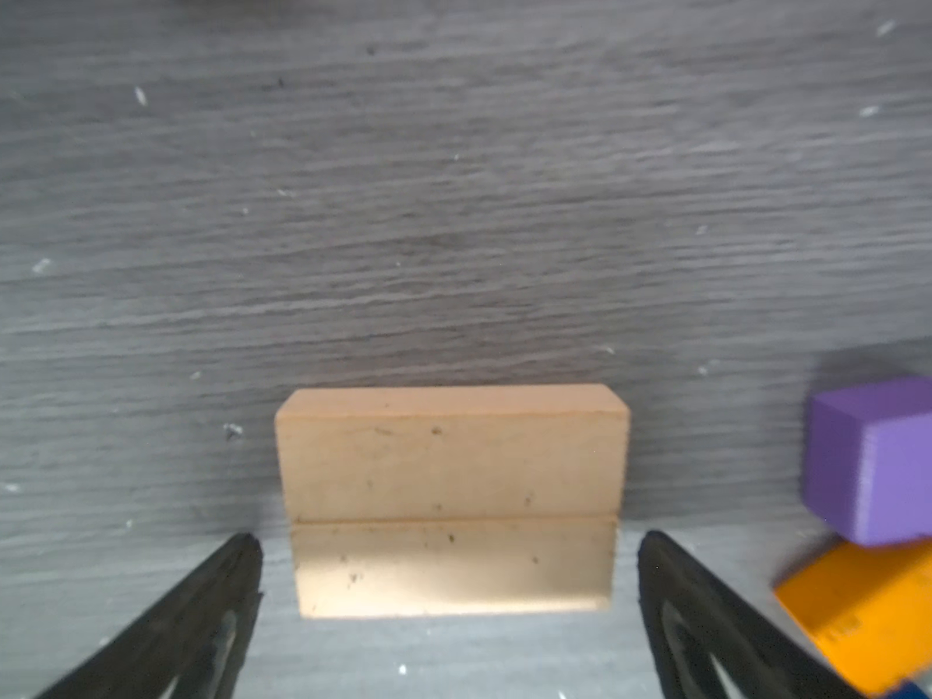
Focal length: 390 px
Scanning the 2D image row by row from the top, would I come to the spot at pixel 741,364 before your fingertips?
Yes
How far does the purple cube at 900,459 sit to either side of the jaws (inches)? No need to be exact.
Right 4 in
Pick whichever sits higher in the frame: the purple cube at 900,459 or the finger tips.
The purple cube at 900,459
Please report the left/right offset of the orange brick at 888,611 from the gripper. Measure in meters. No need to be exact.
Right 0.11 m
